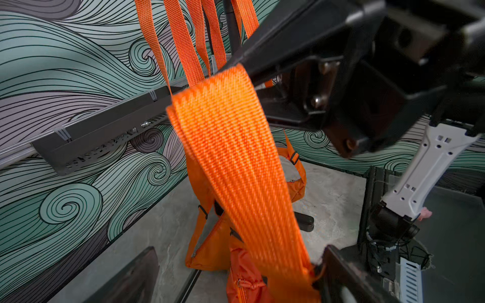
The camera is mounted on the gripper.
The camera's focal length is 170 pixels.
- Is the strap at <218, 106> less than 0.2 metres away from the gripper tips or not?
- yes
